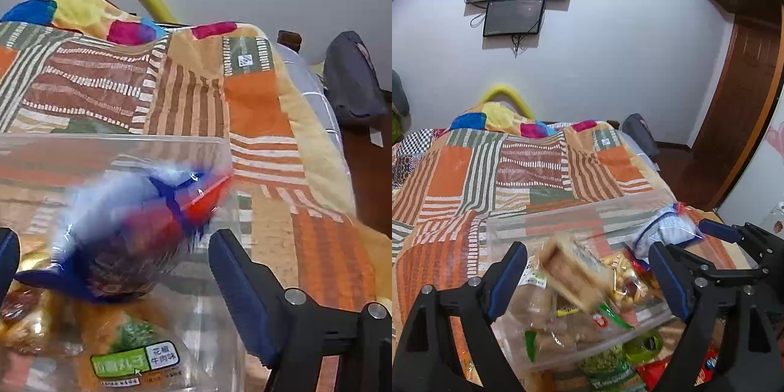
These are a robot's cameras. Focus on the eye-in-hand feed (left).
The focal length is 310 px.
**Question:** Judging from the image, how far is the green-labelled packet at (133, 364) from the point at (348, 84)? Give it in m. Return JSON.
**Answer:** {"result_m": 1.45}

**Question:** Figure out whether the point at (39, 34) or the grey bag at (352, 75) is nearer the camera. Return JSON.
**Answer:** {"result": "point at (39, 34)"}

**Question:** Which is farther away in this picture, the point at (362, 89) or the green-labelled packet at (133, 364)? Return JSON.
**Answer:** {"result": "point at (362, 89)"}

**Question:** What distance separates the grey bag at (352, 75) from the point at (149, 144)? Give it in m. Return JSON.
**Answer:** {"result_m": 1.38}

